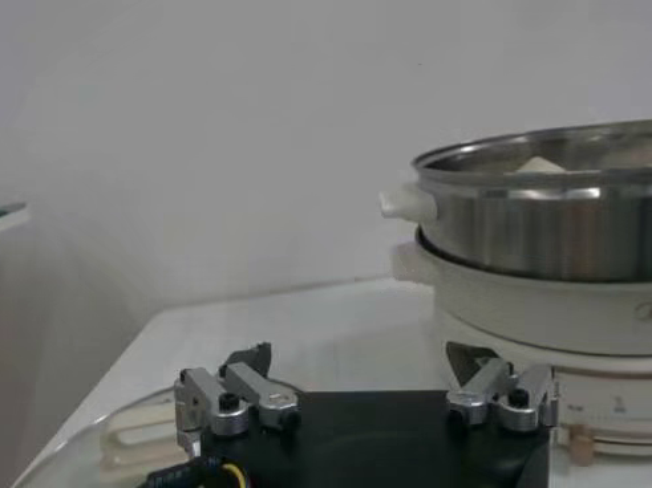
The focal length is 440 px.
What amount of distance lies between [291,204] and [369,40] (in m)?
0.270

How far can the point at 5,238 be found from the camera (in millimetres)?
711

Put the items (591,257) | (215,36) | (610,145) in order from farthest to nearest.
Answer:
1. (215,36)
2. (610,145)
3. (591,257)

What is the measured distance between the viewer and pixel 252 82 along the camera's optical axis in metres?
0.646

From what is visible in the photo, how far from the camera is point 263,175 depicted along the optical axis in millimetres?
688

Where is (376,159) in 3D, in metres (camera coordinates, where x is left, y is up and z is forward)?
(-0.079, 0.131, 0.681)

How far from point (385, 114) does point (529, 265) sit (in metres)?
0.426

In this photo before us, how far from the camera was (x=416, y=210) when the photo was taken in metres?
0.361

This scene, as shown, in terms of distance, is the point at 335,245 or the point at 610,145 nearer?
the point at 610,145

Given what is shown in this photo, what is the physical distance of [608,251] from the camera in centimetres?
26.4

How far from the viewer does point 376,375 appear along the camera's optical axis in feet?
1.566

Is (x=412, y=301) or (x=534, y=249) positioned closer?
(x=534, y=249)

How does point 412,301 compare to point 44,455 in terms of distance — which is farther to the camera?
point 412,301

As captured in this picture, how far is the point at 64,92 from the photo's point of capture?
2.124 ft

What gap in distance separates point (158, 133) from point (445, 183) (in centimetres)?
49.4

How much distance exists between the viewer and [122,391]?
1.718 feet

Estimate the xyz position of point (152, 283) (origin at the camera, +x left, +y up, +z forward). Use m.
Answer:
(0.292, -0.066, 0.738)

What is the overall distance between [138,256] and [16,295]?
0.222 m

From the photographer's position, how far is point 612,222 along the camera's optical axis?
25.9 centimetres

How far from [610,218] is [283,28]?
0.522m

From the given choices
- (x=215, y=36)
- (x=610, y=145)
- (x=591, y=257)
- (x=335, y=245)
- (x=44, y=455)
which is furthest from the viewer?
(x=335, y=245)

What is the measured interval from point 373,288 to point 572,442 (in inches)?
16.08

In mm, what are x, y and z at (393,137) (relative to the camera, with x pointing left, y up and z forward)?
(-105, 164, 671)
